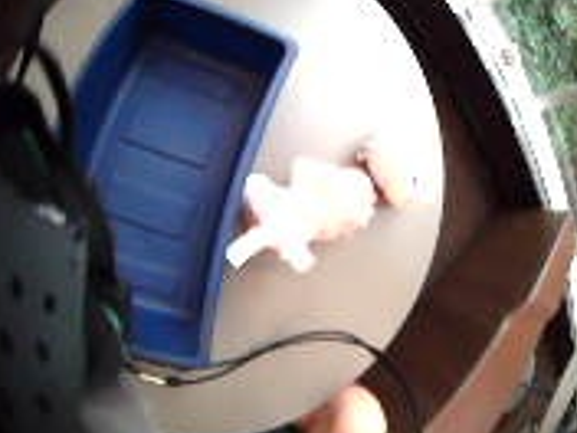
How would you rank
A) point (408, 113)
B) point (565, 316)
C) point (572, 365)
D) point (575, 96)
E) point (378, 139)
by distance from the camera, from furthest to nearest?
point (565, 316) > point (572, 365) > point (575, 96) > point (408, 113) > point (378, 139)

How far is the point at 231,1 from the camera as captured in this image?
0.341 metres

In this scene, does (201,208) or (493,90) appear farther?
(493,90)

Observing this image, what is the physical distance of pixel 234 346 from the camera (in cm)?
37.5

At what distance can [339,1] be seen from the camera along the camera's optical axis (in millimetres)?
376

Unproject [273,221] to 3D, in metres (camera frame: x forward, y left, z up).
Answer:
(0.277, 0.016, -0.005)

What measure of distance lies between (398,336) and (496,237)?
0.699 m

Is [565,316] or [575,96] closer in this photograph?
[575,96]

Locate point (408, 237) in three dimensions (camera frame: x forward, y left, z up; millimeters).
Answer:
(430, -220, -45)

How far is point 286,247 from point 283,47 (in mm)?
236

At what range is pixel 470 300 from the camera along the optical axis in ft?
2.580

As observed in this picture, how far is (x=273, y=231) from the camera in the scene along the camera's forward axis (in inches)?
10.81

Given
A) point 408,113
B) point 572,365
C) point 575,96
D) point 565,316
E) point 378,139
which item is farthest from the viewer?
point 565,316

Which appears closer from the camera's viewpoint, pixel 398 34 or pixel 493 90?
pixel 398 34

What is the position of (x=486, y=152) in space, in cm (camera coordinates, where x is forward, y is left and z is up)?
(103.2, -106.9, 35.0)

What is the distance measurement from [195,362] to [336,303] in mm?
237

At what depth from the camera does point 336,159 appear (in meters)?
0.397

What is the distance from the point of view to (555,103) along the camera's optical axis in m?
0.696

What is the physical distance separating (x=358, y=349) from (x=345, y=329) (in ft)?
0.168

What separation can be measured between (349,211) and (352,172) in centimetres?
5.8

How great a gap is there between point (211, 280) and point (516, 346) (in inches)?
41.58

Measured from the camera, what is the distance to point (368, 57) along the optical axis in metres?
0.398

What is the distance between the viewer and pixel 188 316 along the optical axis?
0.349 m
